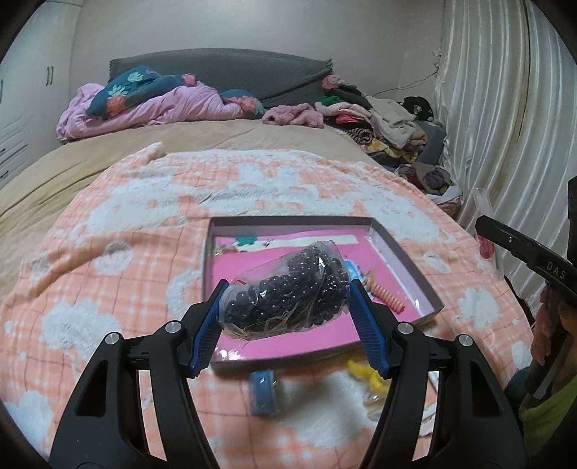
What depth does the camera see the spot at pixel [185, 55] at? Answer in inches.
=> 53.8 in
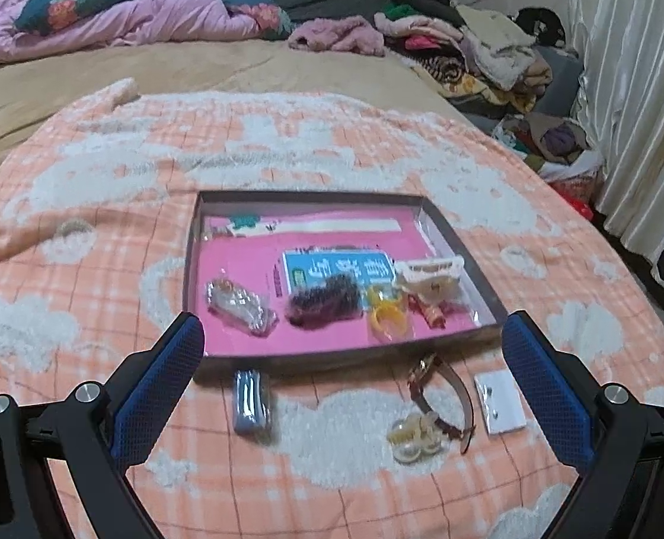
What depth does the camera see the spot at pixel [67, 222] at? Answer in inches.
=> 13.6 in
